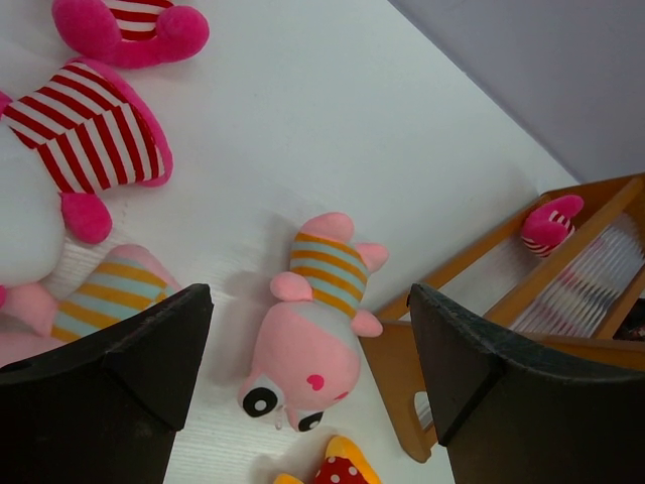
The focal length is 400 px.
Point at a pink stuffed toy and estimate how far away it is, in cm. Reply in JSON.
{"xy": [305, 368], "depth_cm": 32.4}
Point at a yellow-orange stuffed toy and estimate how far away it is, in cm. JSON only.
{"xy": [346, 466], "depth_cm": 38.7}
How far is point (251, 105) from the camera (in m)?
0.405
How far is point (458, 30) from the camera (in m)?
0.561
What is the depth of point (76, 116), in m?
0.250
